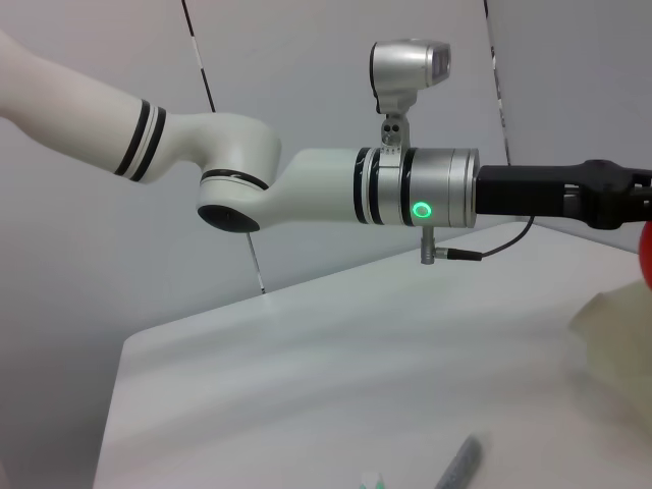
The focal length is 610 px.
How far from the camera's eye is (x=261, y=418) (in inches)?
21.22

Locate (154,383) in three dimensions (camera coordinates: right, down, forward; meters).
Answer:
(-0.191, 0.147, 0.664)

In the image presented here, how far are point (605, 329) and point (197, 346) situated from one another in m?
0.463

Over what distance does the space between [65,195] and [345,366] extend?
0.455 meters

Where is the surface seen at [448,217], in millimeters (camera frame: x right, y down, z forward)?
(81, -20, 428)

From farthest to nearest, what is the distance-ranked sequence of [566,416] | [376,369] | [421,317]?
[421,317], [376,369], [566,416]

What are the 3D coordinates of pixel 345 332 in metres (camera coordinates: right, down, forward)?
(0.014, 0.096, 0.681)

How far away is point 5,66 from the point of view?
436mm

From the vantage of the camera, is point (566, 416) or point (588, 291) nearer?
point (566, 416)

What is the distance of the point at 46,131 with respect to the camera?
460 mm

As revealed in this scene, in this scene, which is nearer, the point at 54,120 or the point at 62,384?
the point at 54,120

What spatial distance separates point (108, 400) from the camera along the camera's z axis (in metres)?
0.881

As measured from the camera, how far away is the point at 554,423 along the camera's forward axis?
44.2cm

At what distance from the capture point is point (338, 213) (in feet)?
1.503

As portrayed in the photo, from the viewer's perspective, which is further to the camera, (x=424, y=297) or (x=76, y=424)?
(x=76, y=424)

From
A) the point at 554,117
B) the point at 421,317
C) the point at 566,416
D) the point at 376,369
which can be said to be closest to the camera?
the point at 566,416

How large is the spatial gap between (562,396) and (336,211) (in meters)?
0.221

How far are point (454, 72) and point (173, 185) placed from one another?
16.75 inches

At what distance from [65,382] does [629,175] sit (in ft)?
2.501

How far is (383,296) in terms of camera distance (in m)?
0.760

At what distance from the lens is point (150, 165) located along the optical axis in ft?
1.624

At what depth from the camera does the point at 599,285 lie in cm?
65.2

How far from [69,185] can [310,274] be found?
34.6cm
